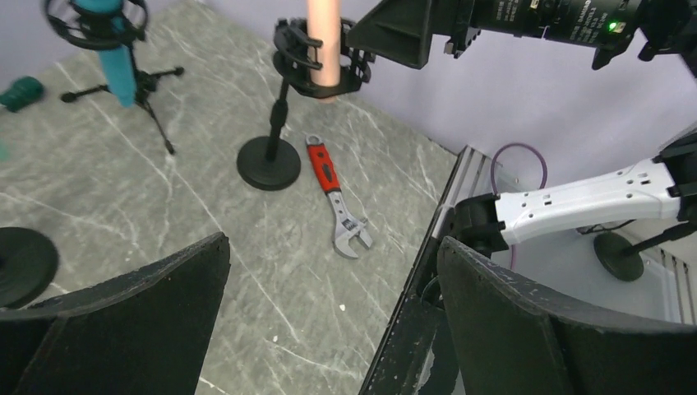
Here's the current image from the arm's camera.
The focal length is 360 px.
If the picture were rotated 90 degrees to the left, would the microphone at pixel (103, 24) sit below or above the wrench at pixel (349, 226)?
Answer: below
Judging sizes from this photo as if everything were the same distance away, would you overestimate or underestimate the size of the microphone at pixel (103, 24) relative to the wrench at pixel (349, 226)?
Answer: overestimate
To push the wrench at pixel (349, 226) toward the microphone at pixel (103, 24), should I put my hand on the right or left side of the wrench at pixel (349, 226), as seen from the camera?
Answer: right
Suppose a haze effect is added that grows stronger toward the top of the picture; which of the microphone at pixel (103, 24) or the wrench at pixel (349, 226) looks hazier?
Answer: the microphone
If the camera may only move in a straight line, which of the microphone at pixel (103, 24) or the wrench at pixel (349, 226) is the longer trip to bump?
Answer: the wrench
